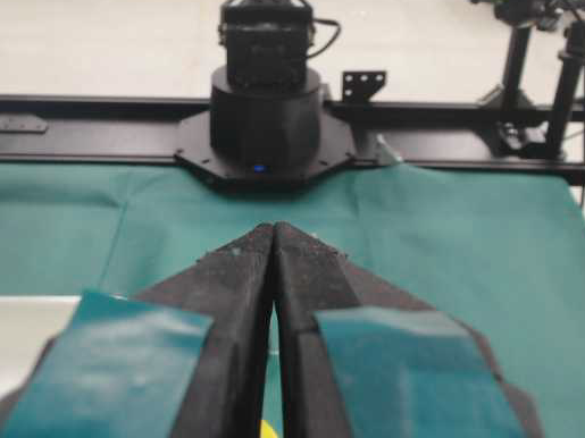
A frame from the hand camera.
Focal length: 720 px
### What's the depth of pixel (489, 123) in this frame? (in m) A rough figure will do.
~0.96 m

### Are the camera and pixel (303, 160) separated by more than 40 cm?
yes

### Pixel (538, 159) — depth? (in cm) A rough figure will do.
~88 cm

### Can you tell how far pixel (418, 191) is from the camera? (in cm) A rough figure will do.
~78 cm

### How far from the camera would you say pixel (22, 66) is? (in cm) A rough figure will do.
~296 cm

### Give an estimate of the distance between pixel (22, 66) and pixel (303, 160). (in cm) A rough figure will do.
~251 cm

